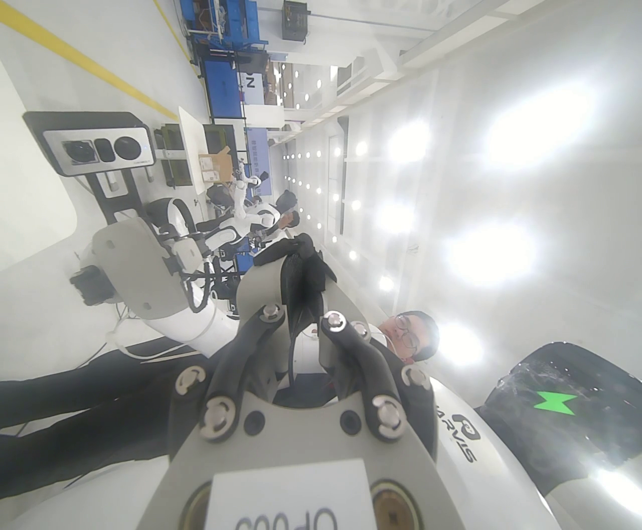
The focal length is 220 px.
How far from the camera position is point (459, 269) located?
3.94 m

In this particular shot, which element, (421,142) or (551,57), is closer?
(551,57)

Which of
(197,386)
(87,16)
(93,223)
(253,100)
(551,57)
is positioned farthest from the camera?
(253,100)

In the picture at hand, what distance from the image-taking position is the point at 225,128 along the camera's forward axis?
2916 millimetres

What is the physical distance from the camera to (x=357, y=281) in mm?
6213

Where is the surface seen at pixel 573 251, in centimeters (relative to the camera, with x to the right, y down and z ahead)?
(324.5, -14.7, 274.6)

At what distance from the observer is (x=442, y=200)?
4.09 metres

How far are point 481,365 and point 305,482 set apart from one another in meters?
4.97

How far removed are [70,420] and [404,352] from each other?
3.728 ft

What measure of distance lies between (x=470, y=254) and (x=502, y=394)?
4119mm

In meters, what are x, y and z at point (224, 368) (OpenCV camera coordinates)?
(-0.028, 0.035, 0.074)

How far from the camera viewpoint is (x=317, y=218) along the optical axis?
745.6 cm

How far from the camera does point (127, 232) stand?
0.389 ft

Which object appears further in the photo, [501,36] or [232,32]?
[232,32]

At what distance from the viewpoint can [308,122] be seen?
6.62 meters

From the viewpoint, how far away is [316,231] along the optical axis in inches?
294.11

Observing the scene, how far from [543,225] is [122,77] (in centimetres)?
505.8
